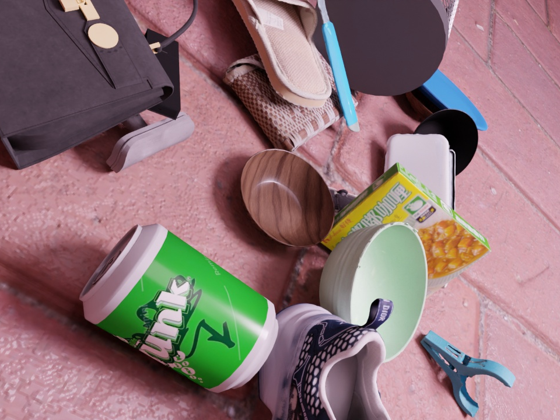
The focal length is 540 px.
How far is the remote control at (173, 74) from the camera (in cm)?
53.1
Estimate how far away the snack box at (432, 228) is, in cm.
64.5
